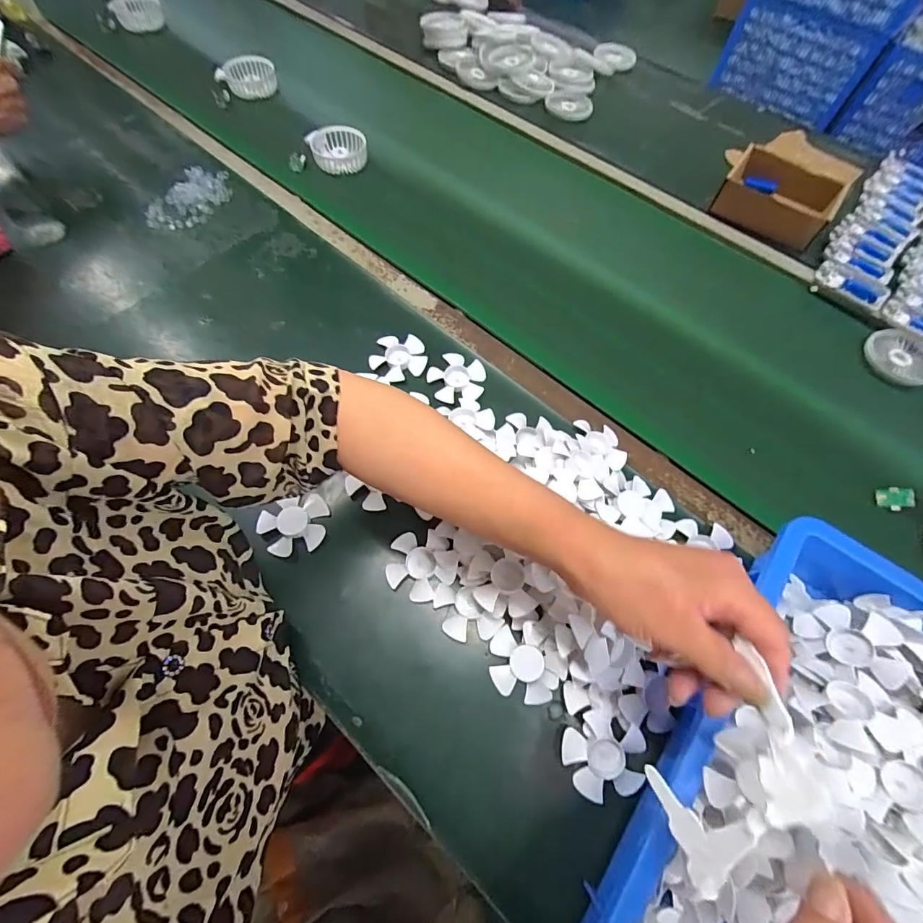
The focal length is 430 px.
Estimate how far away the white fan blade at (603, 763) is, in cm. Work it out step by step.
Opposite edges: (600, 710), (600, 804)
Actual size: about 8.4 cm
Apparent size = 804 - 710 = 94 px
Distance from the camera = focal length * actual size / apparent size = 430 * 8.4 / 94 = 38.4 cm
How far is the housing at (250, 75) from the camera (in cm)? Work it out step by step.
Opposite edges: (214, 77), (277, 77)
Actual size: about 11.8 cm
Apparent size = 277 - 214 = 63 px
Distance from the camera = focal length * actual size / apparent size = 430 * 11.8 / 63 = 80.5 cm
